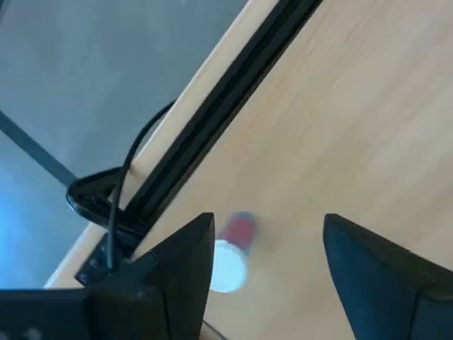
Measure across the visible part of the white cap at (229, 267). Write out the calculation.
True span ≈ 2.5 cm
Edge pixels: (227, 292), (232, 245)
Span in the image = sqrt((232 - 227)^2 + (292 - 245)^2) = 47 px
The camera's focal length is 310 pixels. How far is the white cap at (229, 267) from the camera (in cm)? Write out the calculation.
Distance from the camera = focal length * true span / span in the image = 310 * 2.5 / 47 = 16.5 cm
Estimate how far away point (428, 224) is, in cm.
19.7
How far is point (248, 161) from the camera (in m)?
0.211
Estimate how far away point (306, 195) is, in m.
0.208
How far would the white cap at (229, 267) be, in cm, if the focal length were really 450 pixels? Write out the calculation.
Distance from the camera = focal length * true span / span in the image = 450 * 2.5 / 47 = 23.9 cm
